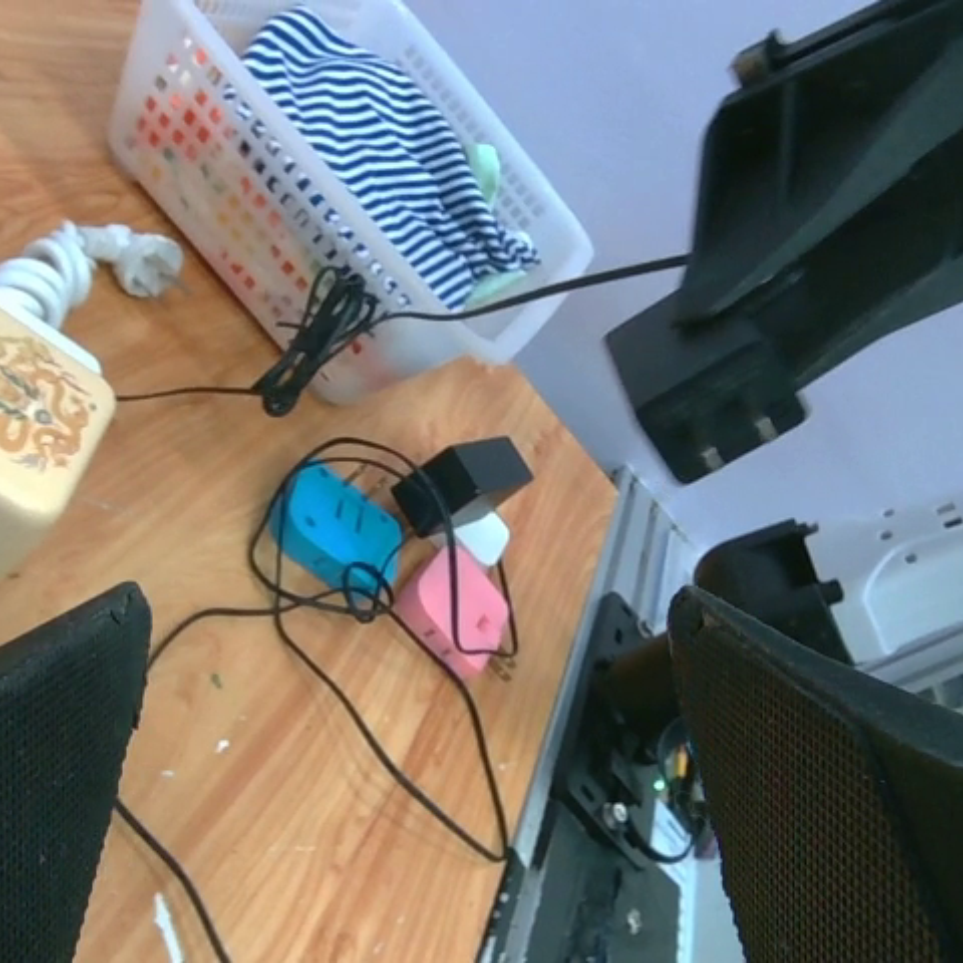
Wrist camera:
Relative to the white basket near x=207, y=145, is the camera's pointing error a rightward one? yes
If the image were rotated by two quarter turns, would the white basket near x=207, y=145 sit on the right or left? right
